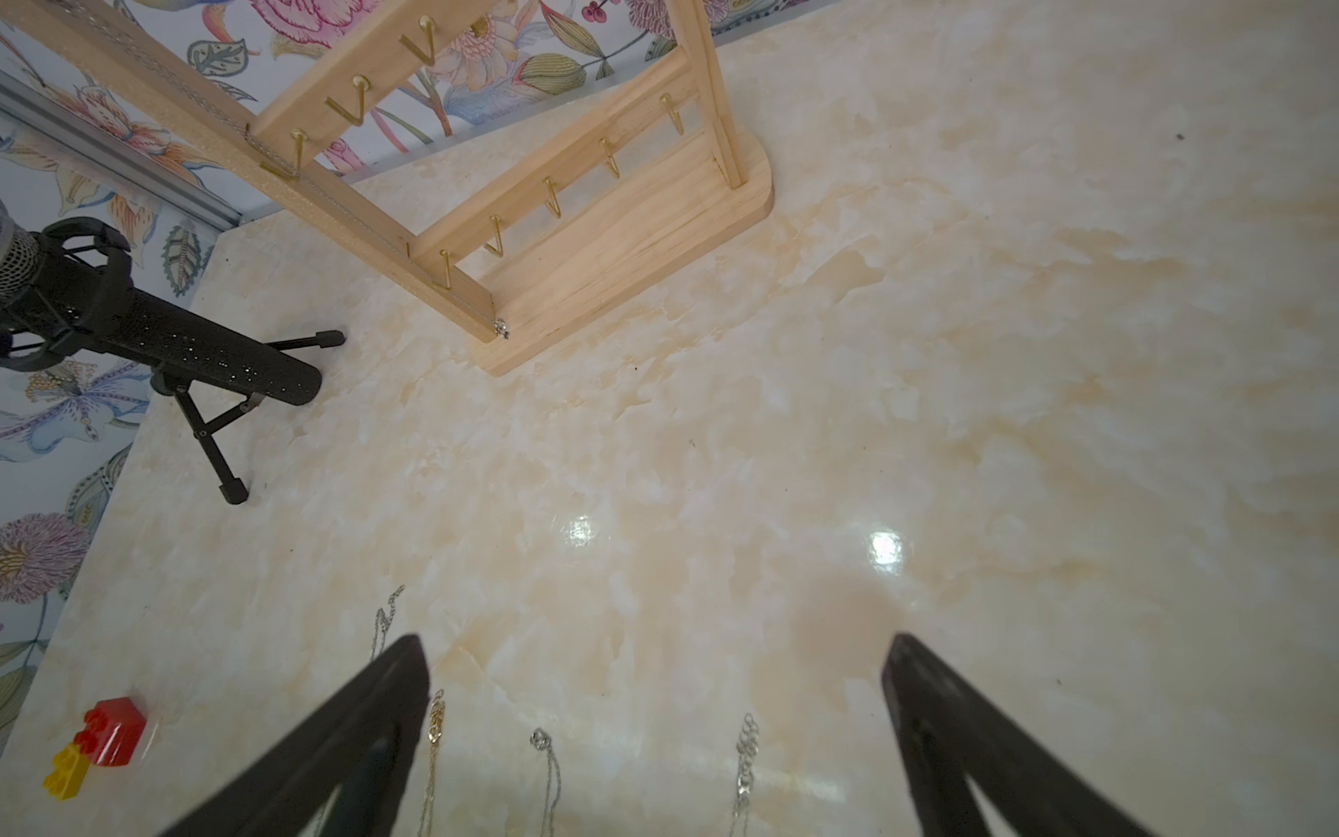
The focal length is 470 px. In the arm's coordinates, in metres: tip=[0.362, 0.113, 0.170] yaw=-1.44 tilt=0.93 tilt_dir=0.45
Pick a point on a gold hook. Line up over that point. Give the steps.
Gold hook: pixel (415, 50)
Going straight down, the gripper lands at: (781, 636)
Offset right in the picture ≈ -0.107 m
Offset up in the picture ≈ 0.220 m
Picture right, in the arm's axes = (cos(yaw), sin(yaw)) = (cos(-1.44), sin(-1.44)) = (0.130, -0.991)
Picture up, in the arm's axes = (-sin(yaw), cos(yaw)) = (0.991, 0.130)
Move = offset right · picture right + offset up · picture up = -0.107 · (0.130, -0.991) + 0.220 · (0.991, 0.130) = (0.204, 0.135) m
Goal = tip + move = (0.362, 0.113) + (0.204, 0.135) = (0.566, 0.248) m
Distance to move = √(0.204² + 0.135²) = 0.245 m
Lined up already (within 0.02 m)? 0.245 ≥ 0.02, so no
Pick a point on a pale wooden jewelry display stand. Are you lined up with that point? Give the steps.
Pale wooden jewelry display stand: pixel (681, 204)
Going straight down, the gripper lands at: (781, 636)
Offset right in the picture ≈ -0.040 m
Offset up in the picture ≈ 0.251 m
Picture right, in the arm's axes = (cos(yaw), sin(yaw)) = (cos(-1.44), sin(-1.44)) = (0.130, -0.991)
Picture up, in the arm's axes = (-sin(yaw), cos(yaw)) = (0.991, 0.130)
Move = offset right · picture right + offset up · picture up = -0.040 · (0.130, -0.991) + 0.251 · (0.991, 0.130) = (0.244, 0.072) m
Goal = tip + move = (0.362, 0.113) + (0.244, 0.072) = (0.606, 0.185) m
Distance to move = √(0.244² + 0.072²) = 0.254 m
Lined up (within 0.02 m)? 0.254 ≥ 0.02, so no
